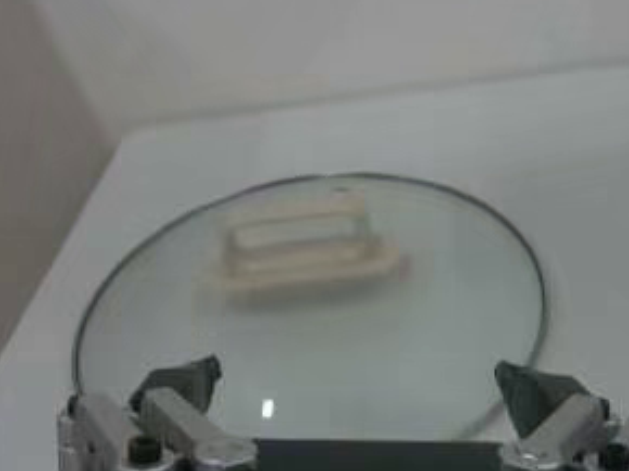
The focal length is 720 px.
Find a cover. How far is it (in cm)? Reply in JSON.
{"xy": [309, 307], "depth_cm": 42.5}
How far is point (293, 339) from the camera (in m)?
0.405
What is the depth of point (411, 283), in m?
0.431
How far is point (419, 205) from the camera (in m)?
0.497
